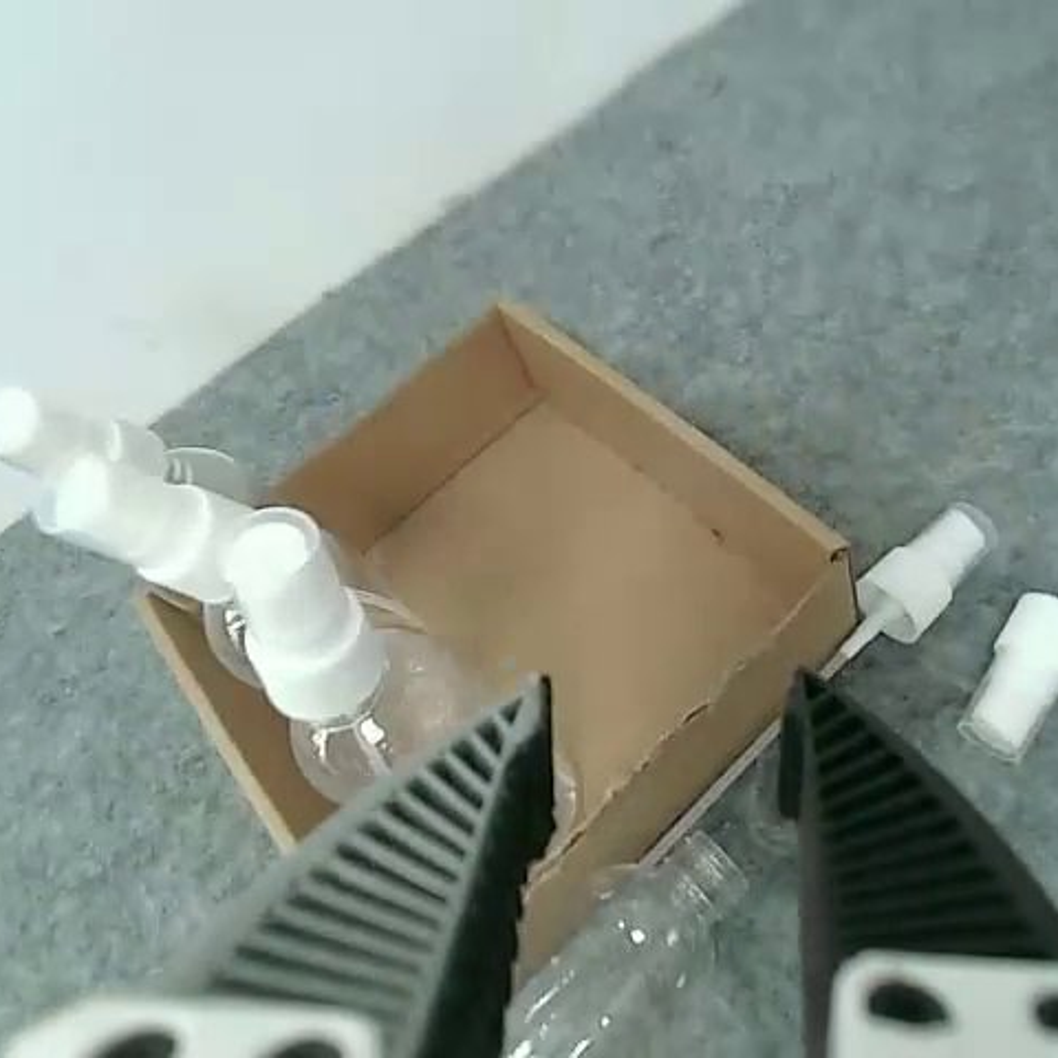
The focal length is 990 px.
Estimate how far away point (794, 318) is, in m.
0.402
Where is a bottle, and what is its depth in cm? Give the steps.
Pixel: (605, 992)
Endpoints: (584, 924), (672, 1003)
Span in pixels = √((672 − 584)² + (1003 − 924)²) = 118 px
Physical span ≈ 3.3 cm
Depth = focal length × physical span / span in pixels = 990 × 3.3 / 118 = 27.7 cm
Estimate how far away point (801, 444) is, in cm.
36.4
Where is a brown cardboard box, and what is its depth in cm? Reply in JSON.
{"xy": [556, 523], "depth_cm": 38.0}
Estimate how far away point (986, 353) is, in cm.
37.0
